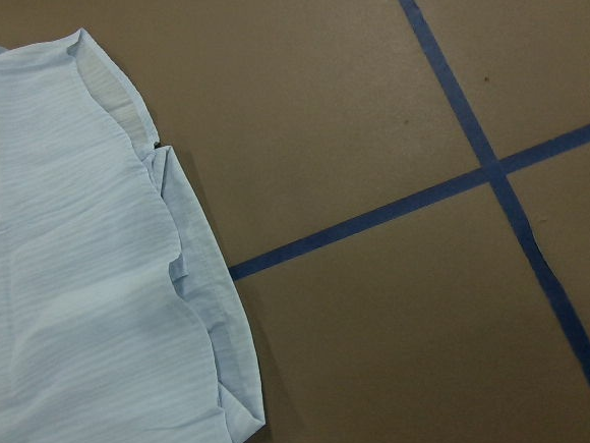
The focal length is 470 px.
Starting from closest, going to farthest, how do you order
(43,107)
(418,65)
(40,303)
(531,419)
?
(531,419) → (418,65) → (40,303) → (43,107)

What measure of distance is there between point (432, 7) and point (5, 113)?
36.1cm

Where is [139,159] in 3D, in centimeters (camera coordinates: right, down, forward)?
(-11.6, -4.6, 35.0)

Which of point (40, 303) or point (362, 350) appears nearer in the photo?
point (362, 350)

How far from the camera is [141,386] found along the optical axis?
30.3cm

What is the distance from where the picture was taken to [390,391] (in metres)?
0.266

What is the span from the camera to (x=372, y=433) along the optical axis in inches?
10.37

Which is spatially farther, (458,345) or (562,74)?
(562,74)

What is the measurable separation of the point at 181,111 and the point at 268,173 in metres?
0.091

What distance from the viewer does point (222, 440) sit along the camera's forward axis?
28.0 cm

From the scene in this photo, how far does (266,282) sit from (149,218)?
0.324ft

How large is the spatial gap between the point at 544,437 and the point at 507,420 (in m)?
0.019

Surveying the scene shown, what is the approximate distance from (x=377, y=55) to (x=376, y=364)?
0.202 metres

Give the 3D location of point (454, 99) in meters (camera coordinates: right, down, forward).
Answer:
(0.101, -0.077, 0.298)

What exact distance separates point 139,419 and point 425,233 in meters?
0.213

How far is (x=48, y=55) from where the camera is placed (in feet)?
1.343

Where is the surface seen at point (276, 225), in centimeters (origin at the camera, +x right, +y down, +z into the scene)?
(-1.2, 0.3, 31.0)

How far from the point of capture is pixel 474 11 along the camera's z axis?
310mm

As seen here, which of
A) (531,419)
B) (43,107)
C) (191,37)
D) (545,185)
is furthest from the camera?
(43,107)

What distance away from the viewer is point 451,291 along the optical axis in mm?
271

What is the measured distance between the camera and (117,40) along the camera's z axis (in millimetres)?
392

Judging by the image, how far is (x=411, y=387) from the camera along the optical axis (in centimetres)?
26.4

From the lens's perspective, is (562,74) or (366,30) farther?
(366,30)
